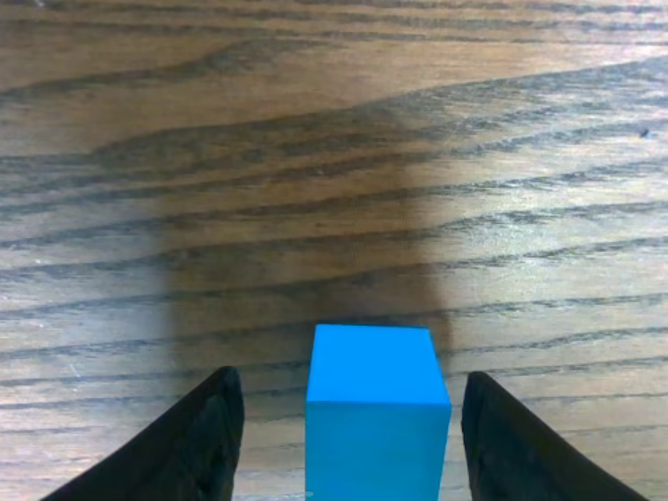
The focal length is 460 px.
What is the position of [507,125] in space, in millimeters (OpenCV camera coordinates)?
(33, -24, 86)

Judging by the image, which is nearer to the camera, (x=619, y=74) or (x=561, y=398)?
(x=619, y=74)

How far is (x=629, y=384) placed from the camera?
104 mm

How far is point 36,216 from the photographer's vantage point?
0.094m

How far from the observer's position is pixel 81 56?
8.4 cm

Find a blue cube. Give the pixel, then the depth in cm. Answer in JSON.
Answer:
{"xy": [375, 416], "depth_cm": 7.8}

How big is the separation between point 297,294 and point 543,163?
5.7 centimetres

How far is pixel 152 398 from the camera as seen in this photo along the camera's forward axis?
109mm

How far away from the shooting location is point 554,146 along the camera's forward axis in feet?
0.285

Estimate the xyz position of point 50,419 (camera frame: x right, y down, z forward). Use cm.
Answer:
(-6.8, 4.1, 11.1)

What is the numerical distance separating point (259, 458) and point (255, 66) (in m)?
0.067

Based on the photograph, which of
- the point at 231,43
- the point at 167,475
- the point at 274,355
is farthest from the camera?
the point at 274,355

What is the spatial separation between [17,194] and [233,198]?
0.142ft

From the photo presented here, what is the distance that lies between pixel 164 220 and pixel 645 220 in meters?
0.098

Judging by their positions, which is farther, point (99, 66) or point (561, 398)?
point (561, 398)

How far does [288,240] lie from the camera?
0.095 metres

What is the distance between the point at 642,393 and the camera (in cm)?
10.5

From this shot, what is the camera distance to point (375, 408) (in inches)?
3.08
